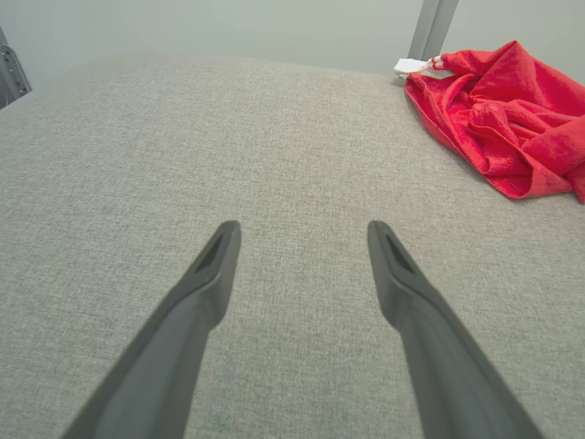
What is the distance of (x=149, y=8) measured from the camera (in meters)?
0.668

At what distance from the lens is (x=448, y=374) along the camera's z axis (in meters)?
0.060

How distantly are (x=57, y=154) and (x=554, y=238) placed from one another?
369 mm

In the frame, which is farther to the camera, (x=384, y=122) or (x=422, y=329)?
(x=384, y=122)

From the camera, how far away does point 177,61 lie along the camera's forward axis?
1.317 feet

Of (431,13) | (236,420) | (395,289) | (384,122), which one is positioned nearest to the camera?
(395,289)

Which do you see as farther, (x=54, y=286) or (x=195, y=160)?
(x=195, y=160)

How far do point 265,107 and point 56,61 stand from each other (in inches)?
30.75

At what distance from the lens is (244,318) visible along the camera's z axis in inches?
6.55

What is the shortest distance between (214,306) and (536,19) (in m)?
0.864

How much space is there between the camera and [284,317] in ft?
0.550

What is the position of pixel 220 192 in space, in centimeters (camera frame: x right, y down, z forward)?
(-5.0, -1.9, 22.0)

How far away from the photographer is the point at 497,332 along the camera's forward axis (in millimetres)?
168

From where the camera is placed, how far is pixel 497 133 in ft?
0.838

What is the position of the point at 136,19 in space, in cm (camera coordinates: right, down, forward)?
(-34.8, -44.6, 68.7)

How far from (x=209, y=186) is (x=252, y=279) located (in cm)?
8.2

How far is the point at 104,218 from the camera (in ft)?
0.658

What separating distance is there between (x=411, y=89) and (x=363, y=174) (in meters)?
0.157

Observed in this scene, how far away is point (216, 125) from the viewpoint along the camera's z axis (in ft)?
0.913

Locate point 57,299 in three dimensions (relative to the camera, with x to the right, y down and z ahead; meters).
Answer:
(-0.124, 0.042, 0.165)

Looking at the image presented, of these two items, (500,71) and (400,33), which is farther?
(400,33)

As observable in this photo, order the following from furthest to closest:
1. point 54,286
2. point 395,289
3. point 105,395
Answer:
point 54,286 > point 395,289 > point 105,395

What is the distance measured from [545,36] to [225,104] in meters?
0.738
